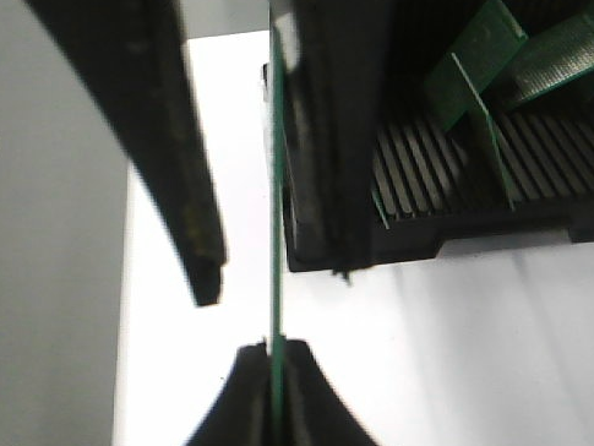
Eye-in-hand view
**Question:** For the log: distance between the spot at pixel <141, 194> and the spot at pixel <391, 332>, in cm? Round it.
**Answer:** 20 centimeters

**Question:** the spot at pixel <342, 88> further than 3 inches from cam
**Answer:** Yes

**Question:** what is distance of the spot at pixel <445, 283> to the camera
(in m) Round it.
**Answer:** 0.37 meters

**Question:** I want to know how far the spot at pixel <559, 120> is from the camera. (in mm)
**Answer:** 417 millimeters

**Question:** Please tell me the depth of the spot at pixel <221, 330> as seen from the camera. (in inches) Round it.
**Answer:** 14 inches

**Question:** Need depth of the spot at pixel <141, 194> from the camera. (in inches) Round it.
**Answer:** 17 inches

